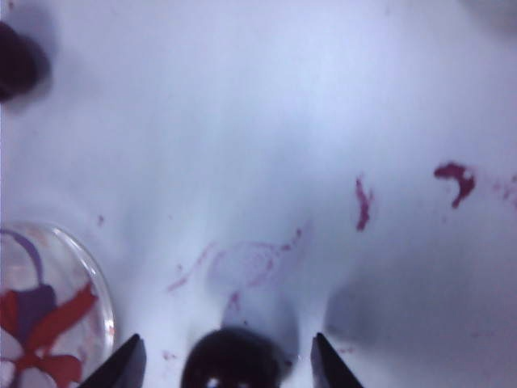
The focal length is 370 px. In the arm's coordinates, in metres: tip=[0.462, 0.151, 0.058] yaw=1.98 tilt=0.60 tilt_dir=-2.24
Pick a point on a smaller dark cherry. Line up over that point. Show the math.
Smaller dark cherry: pixel (17, 61)
Spot straight below the gripper: (258, 307)
Gap right in the picture ≈ -0.083 m
Gap up in the picture ≈ 0.080 m
Picture right, in the arm's axes = (cos(yaw), sin(yaw)) = (cos(1.98), sin(1.98)) = (-0.398, 0.917)
Picture up, in the arm's axes = (-sin(yaw), cos(yaw)) = (-0.917, -0.398)
Move = gap right × picture right + gap up × picture up = -0.083 × (-0.398, 0.917) + 0.080 × (-0.917, -0.398) = (-0.040, -0.108) m
Goal = tip + move = (0.462, 0.151) + (-0.040, -0.108) = (0.422, 0.043) m
Distance to move = √((-0.040)² + (-0.108)²) = 0.115 m
Lined up before the move (within 0.02 m)? 0.115 ≥ 0.02, so no
